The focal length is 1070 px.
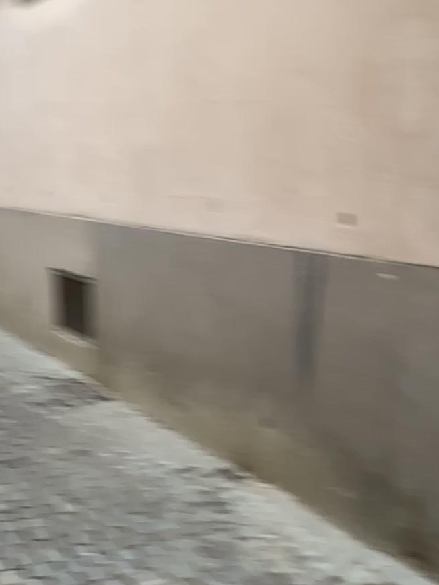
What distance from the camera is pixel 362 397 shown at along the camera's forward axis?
337 centimetres

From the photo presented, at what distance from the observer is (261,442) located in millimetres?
4034

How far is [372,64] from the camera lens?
3.28m

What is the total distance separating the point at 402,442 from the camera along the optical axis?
321 centimetres

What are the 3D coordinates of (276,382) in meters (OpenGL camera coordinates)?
(0.21, -0.33, -3.94)

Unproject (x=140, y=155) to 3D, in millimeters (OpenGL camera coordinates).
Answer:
(-339, 585, -4579)

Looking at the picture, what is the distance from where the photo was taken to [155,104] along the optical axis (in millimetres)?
4446

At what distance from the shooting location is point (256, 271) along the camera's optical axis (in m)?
3.89

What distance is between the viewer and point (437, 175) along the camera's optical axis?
3002 mm

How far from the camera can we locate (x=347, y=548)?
11.1 ft

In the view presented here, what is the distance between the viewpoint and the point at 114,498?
3.88 m
